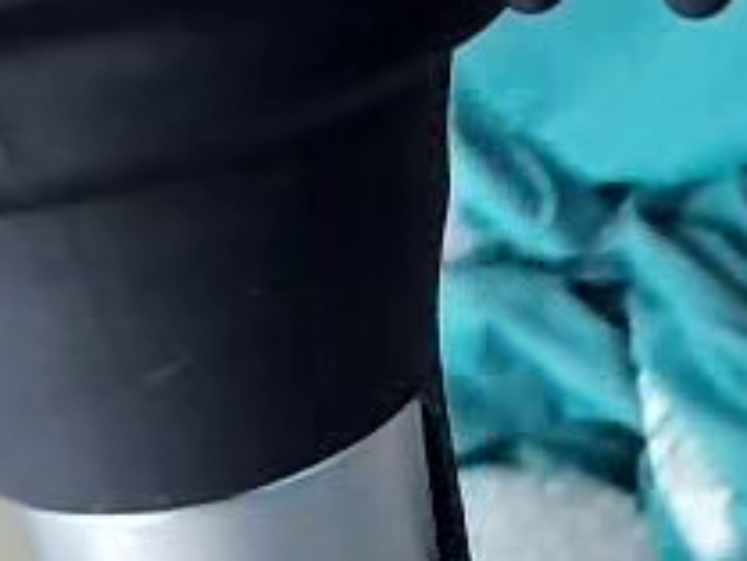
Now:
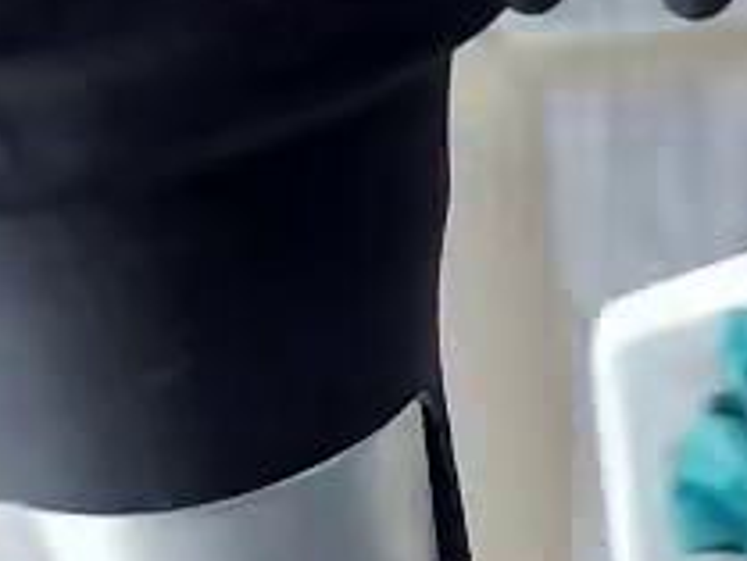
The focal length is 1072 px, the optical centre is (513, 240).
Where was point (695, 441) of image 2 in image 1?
hidden
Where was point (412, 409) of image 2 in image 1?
on the gripper
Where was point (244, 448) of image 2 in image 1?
on the gripper
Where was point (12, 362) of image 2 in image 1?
on the gripper
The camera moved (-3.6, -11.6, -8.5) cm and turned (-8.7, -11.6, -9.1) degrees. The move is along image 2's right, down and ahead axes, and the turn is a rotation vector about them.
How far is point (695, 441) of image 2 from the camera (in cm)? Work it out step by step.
In image 1: hidden, so can't triangulate
Depth by eye ~ 42.8 cm
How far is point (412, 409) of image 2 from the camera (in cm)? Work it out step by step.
In image 1: it moves with the camera, so can't triangulate
Depth by eye ~ 7.5 cm
